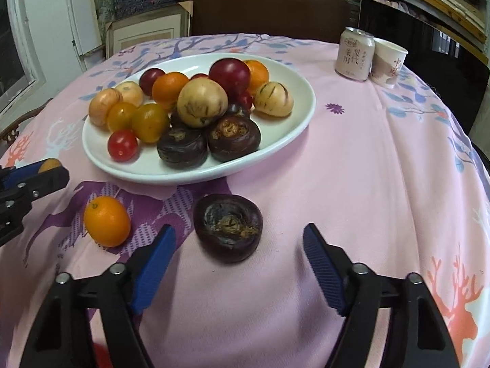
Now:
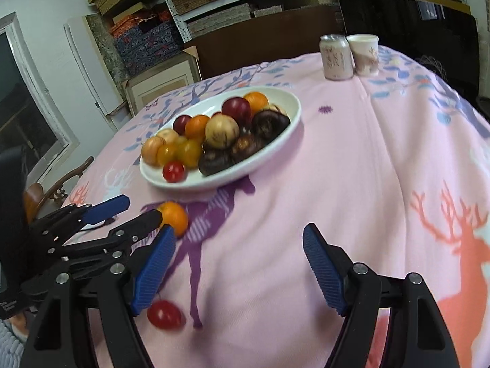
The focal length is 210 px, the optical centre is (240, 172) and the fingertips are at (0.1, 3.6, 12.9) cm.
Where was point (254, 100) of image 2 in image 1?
[254, 71]
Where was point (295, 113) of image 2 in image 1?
[309, 102]
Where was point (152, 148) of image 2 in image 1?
[103, 105]
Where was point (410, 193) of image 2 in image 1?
[429, 255]
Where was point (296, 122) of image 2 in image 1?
[310, 118]
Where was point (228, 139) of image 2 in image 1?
[208, 114]
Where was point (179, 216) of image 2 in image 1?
[117, 219]
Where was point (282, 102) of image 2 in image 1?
[289, 84]
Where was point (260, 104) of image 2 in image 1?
[260, 77]
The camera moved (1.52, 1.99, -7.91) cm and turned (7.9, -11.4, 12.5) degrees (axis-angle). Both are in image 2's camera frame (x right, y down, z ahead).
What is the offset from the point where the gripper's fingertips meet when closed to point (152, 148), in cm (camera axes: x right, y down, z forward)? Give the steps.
Same point in image 1: (103, 105)
Lens distortion: too large to triangulate
Estimated depth ~ 28.8 cm
Right of the camera ~ -12.9 cm
Down from the camera ~ -3.5 cm
From the fingertips = (right, down, depth) - fingertips = (-12.9, -3.5, 28.8) - (0.1, 3.6, 12.9) = (-13.0, -7.1, 15.9) cm
Would closing now pinch that exact spot? no
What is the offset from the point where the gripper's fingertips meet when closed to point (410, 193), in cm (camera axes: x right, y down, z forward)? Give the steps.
Same point in image 1: (429, 255)
Lens distortion: too large to triangulate
Estimated depth ~ 14.0 cm
Right of the camera ~ 15.2 cm
Down from the camera ~ 1.9 cm
From the fingertips = (right, down, depth) - fingertips = (15.2, 1.9, 14.0) - (0.1, 3.6, 12.9) = (15.1, -1.7, 1.1) cm
Would closing now pinch that exact spot? no
